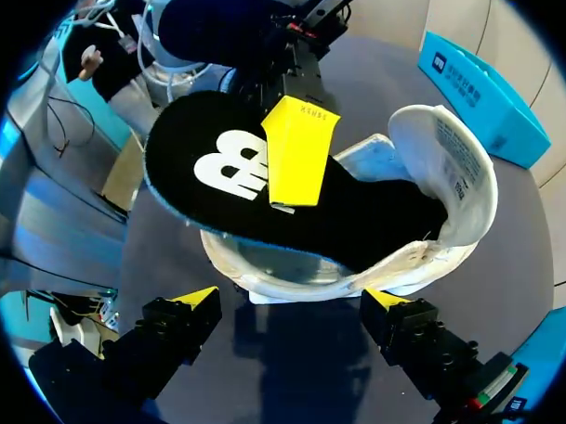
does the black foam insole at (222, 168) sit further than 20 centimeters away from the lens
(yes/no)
no
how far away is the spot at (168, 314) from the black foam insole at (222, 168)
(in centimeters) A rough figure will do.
6 centimeters
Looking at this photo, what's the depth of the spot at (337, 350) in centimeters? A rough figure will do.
15 centimeters
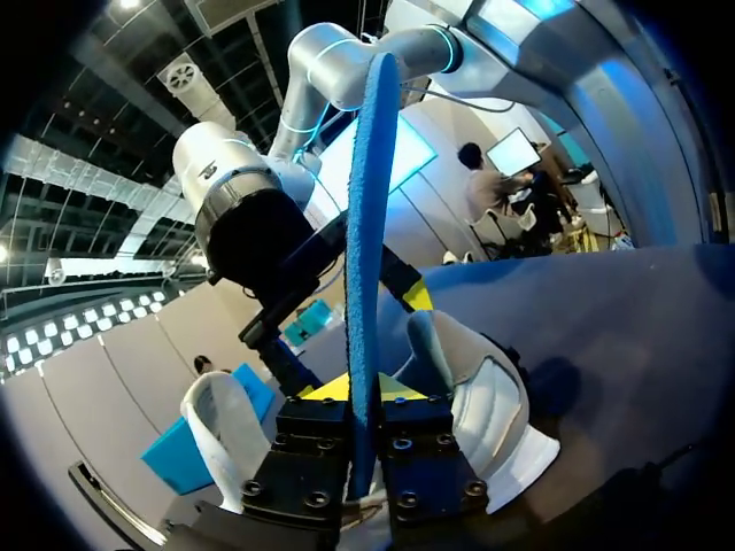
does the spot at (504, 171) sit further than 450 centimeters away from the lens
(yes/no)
no
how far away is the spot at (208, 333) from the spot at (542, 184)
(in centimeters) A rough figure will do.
364 centimeters
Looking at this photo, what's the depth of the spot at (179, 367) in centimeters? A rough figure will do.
176 centimeters
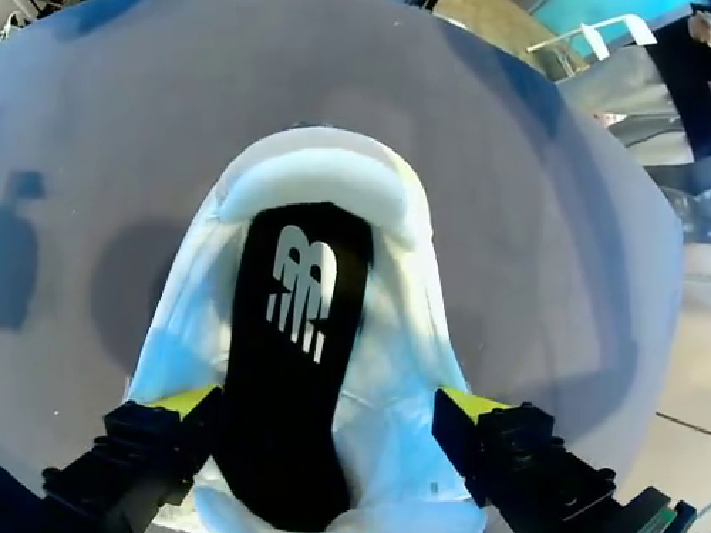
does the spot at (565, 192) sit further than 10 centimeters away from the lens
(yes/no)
yes
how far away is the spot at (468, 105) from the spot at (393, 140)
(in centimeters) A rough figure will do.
8 centimeters
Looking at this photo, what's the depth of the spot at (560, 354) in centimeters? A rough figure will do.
23 centimeters
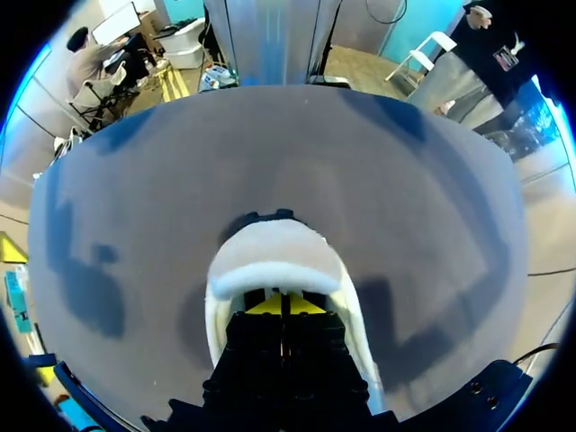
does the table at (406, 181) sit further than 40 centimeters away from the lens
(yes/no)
no
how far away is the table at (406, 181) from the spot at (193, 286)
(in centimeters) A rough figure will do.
26 centimeters
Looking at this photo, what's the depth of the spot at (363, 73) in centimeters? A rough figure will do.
123 centimeters
